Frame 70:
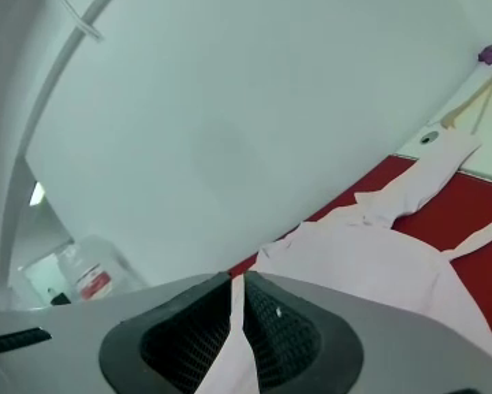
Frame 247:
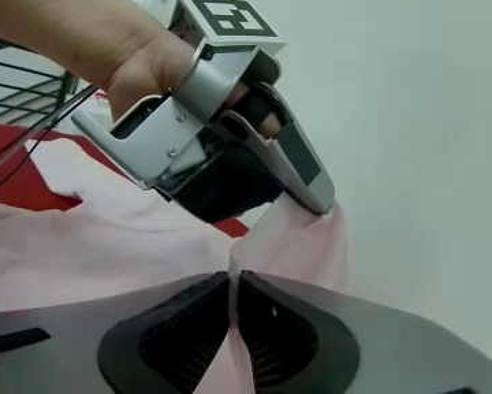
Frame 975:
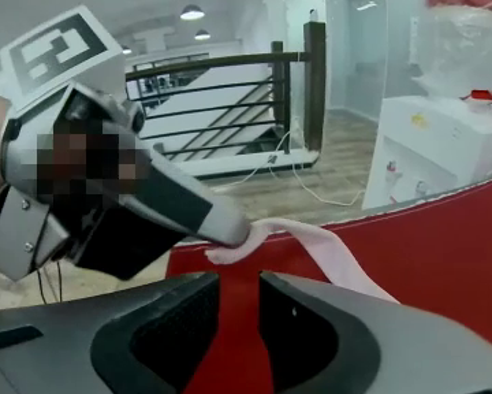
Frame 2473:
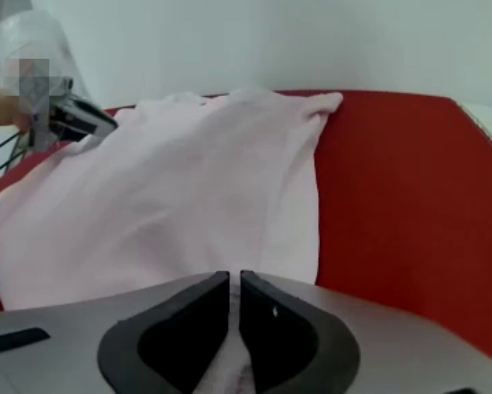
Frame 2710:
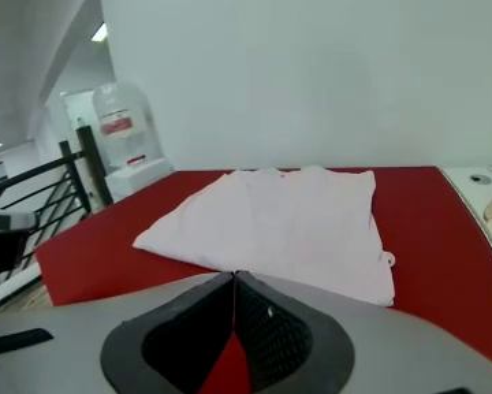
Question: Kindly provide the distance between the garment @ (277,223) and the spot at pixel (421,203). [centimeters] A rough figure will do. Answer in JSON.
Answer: {"answer_cm": 34}

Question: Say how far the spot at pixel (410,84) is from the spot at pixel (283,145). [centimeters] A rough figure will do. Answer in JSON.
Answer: {"answer_cm": 47}

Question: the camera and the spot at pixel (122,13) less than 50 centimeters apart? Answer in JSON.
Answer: {"answer": false}

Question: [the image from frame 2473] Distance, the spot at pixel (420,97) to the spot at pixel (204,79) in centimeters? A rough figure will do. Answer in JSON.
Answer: {"answer_cm": 50}

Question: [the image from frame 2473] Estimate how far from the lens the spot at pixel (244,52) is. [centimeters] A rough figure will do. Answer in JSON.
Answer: {"answer_cm": 41}

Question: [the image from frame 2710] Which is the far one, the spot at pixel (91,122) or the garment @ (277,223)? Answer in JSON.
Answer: {"answer": "spot at pixel (91,122)"}

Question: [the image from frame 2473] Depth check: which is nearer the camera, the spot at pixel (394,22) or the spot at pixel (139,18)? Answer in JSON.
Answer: {"answer": "spot at pixel (394,22)"}

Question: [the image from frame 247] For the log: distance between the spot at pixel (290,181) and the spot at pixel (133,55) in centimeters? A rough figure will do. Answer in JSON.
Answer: {"answer_cm": 13}

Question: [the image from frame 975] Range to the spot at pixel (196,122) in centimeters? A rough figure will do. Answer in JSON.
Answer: {"answer_cm": 206}

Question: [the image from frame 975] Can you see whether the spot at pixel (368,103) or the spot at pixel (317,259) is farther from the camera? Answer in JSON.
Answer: {"answer": "spot at pixel (368,103)"}

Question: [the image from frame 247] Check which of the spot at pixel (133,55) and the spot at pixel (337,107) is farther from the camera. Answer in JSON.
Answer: {"answer": "spot at pixel (337,107)"}

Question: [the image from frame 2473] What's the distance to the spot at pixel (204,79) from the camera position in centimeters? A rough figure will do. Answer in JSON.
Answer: {"answer_cm": 49}

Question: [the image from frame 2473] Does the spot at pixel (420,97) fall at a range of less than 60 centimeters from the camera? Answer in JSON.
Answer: {"answer": true}

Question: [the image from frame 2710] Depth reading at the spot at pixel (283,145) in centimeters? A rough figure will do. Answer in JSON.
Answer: {"answer_cm": 76}

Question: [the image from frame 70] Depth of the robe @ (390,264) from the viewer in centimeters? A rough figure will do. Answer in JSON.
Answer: {"answer_cm": 33}

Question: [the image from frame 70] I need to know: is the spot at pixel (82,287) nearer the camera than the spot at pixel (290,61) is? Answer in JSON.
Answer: {"answer": false}

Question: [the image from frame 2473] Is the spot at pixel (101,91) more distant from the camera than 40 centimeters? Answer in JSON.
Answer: {"answer": true}

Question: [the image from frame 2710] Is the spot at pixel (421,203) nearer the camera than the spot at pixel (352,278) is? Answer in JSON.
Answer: {"answer": false}

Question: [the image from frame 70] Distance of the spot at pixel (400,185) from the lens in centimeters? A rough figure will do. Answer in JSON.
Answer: {"answer_cm": 48}

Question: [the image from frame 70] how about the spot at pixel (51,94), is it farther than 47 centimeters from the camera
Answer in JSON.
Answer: {"answer": true}

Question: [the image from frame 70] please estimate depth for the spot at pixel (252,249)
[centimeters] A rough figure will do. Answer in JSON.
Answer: {"answer_cm": 85}

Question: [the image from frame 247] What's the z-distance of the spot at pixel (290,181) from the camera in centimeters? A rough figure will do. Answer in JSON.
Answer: {"answer_cm": 13}

